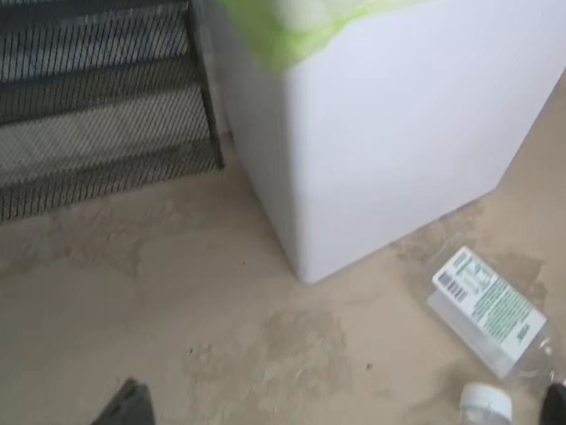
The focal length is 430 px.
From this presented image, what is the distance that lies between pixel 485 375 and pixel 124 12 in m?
0.464

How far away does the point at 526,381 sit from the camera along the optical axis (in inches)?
14.82

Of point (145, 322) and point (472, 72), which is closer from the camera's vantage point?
point (472, 72)

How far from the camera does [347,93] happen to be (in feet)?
0.790

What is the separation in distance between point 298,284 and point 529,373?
0.222 meters

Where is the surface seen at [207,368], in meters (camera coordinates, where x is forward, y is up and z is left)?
(0.408, -0.124, 0.062)

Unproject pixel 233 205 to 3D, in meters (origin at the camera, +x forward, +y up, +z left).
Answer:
(0.498, 0.010, 0.052)

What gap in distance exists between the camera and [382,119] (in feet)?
0.897

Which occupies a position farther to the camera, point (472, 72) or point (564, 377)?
point (564, 377)

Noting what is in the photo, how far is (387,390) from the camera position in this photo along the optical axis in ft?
1.263

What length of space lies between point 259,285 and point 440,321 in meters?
0.180

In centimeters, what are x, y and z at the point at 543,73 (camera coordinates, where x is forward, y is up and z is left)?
(31.9, 10.8, -21.7)

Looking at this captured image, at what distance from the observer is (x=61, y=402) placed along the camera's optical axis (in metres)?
0.405

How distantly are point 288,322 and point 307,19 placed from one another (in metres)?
0.292

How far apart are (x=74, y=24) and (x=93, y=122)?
0.099 meters

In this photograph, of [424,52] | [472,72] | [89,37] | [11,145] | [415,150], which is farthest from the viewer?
[11,145]

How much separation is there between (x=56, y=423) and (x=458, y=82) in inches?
15.76

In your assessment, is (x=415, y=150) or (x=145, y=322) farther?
(x=145, y=322)

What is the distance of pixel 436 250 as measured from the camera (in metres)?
0.451

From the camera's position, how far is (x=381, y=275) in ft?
1.444

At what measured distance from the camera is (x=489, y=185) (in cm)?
46.2

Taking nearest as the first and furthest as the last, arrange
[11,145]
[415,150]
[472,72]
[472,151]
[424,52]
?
1. [424,52]
2. [472,72]
3. [415,150]
4. [472,151]
5. [11,145]

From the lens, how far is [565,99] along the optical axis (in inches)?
22.09
